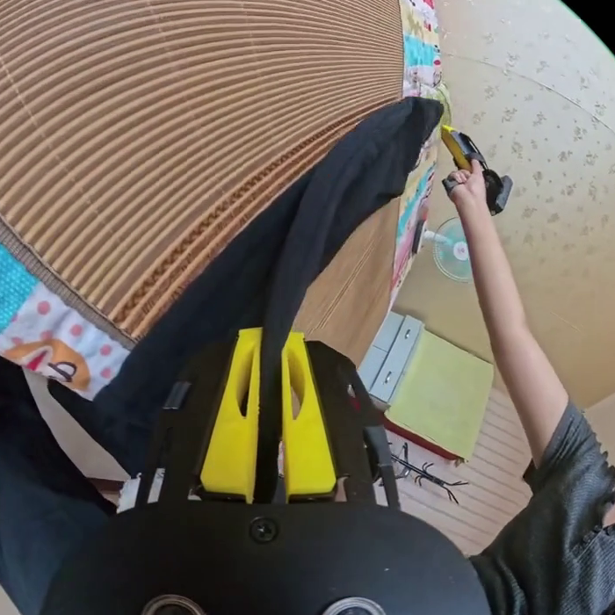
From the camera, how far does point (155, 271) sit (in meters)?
0.268

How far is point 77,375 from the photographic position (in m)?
0.202

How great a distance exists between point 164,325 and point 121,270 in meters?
0.086

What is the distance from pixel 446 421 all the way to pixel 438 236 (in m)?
1.725

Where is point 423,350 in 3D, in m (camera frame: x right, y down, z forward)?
(1.220, 0.417, 2.438)

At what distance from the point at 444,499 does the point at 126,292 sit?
307.4cm

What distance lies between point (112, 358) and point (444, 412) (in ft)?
8.641

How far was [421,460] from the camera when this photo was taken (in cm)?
211.0

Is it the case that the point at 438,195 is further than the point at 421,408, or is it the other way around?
the point at 421,408

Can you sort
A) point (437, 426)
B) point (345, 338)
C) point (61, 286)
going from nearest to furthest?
point (61, 286) < point (345, 338) < point (437, 426)

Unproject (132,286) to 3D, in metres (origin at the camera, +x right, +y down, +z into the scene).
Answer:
(-0.204, -0.029, 0.244)

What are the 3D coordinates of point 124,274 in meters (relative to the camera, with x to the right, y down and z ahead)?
(-0.205, -0.043, 0.231)

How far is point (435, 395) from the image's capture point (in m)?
2.192

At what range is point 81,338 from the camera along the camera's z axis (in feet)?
0.649

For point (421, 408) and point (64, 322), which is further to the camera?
point (421, 408)

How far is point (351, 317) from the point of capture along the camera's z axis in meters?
0.776

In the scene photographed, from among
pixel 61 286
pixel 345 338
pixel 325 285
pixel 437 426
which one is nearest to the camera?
pixel 61 286

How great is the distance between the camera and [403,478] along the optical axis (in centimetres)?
206.5

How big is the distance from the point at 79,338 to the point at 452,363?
9.343ft

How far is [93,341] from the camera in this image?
0.211 meters

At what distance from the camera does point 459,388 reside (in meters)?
2.204

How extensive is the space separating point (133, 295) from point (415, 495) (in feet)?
9.563

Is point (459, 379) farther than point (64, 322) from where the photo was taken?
Yes
